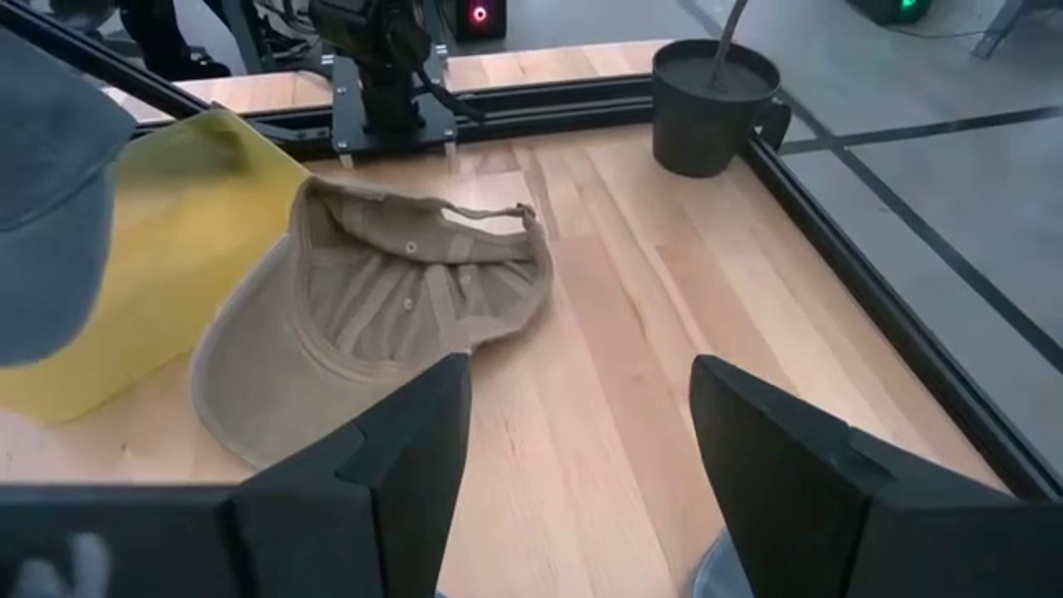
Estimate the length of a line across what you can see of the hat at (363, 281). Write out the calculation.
Real size: about 24.5 cm
Opposite edges: (192, 374), (493, 211)
Size in the image = sqrt((493 - 192)^2 + (374 - 211)^2) = 342 px
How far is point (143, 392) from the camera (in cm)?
38.5
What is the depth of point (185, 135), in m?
0.508
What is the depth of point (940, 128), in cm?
219.8
